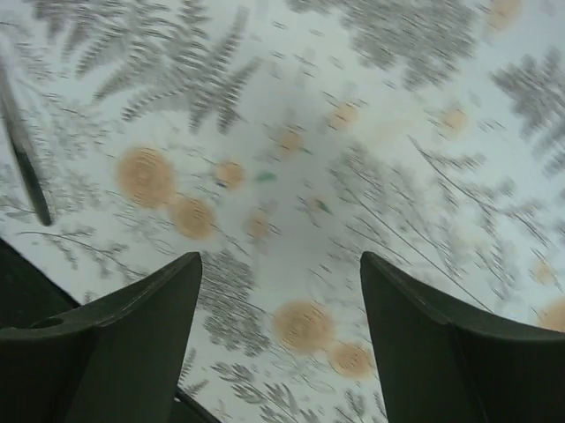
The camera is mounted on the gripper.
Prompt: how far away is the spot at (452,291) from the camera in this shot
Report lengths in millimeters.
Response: 219 millimeters

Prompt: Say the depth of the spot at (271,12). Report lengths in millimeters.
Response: 192 millimeters

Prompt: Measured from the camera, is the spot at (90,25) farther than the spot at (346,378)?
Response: nope

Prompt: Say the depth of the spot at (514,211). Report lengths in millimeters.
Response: 202 millimeters

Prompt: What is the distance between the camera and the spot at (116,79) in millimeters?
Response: 213 millimeters

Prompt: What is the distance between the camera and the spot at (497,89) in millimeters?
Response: 187 millimeters

